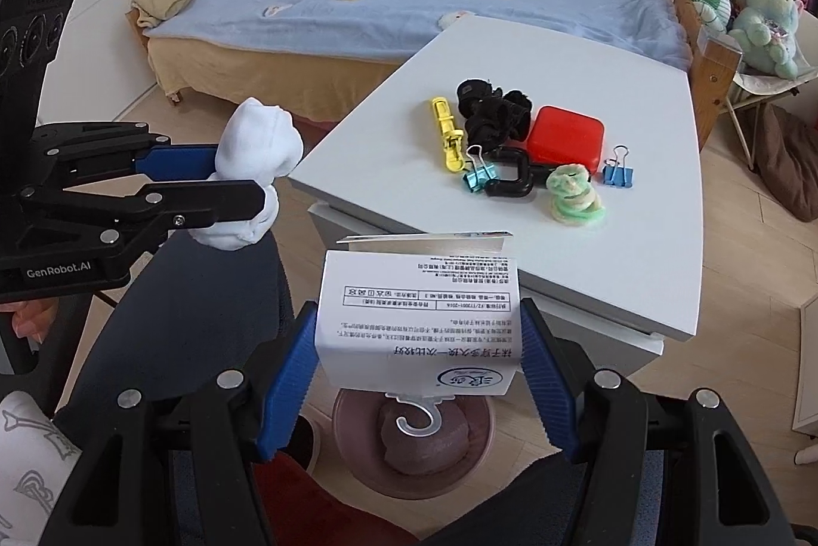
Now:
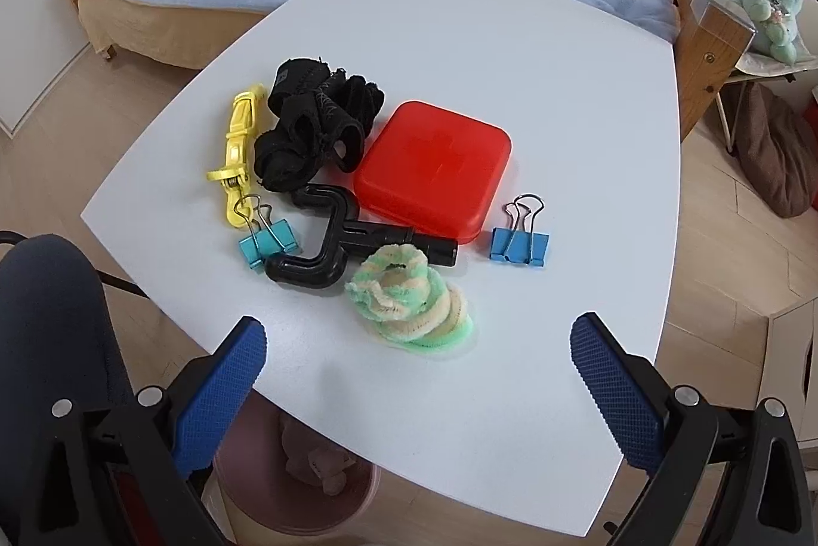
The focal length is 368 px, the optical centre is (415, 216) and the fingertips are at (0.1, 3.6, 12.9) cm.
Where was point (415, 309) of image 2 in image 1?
[584, 189]
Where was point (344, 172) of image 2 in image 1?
[519, 141]
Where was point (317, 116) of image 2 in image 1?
[507, 107]
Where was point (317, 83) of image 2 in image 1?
[491, 93]
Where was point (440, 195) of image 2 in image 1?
[575, 148]
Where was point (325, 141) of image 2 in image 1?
[515, 119]
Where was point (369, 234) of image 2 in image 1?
[544, 167]
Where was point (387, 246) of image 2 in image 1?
[561, 166]
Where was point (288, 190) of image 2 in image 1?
[487, 150]
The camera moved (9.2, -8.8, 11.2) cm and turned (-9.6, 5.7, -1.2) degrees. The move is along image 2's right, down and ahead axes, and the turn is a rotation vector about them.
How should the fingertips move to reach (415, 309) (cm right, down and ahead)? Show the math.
Match in image 1: (584, 189)
Lens distortion: small
Corrected for the turn = (584, 189) rotated by (9.6, -5.7, 1.2) degrees = (546, 131)
Parallax in y = 131 - 309 = -178 px
Pixels from centre = 131 - 216 = -85 px
Depth = (focal length × move down - pixels from centre × move ahead) / parallax = (368 × (-8.8) - (-85) × 11.2) / (-178) = (-3238.4 - (-952)) / (-178) = -2286.4 / (-178) = 12.8 cm
Right of the camera = (x - centre x) × depth / focal length = (415 - 415) × 12.8 / 368 = 0.0 cm
Down from the camera = (y - centre y) × depth / focal length = (309 - 216) × 12.8 / 368 = 3.2 cm
Offset = (right, down, depth) - fingertips = (0.0, 3.2, 12.8) - (0.1, 3.6, 12.9) = (-0.1, -0.4, -0.1) cm
Between the fingers? yes
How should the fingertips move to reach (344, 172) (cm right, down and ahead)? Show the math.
Match in image 1: (519, 141)
Lens distortion: small
Corrected for the turn = (519, 141) rotated by (9.6, -5.7, 1.2) degrees = (487, 78)
Parallax in x = 487 - 344 = 143 px
Pixels from centre = 487 - 415 = 72 px
Depth = (focal length × move right - pixels from centre × move ahead) / parallax = (368 × 9.2 - 72 × 11.2) / 143 = (3385.6 - 806.4) / 143 = 2579.2 / 143 = 18.0 cm
Right of the camera = (x - centre x) × depth / focal length = (344 - 415) × 18.0 / 368 = -3.5 cm
Down from the camera = (y - centre y) × depth / focal length = (172 - 216) × 18.0 / 368 = -2.2 cm
Offset = (right, down, depth) - fingertips = (-3.5, -2.2, 18.0) - (0.1, 3.6, 12.9) = (-3.6, -5.8, 5.1) cm
Between the fingers? no
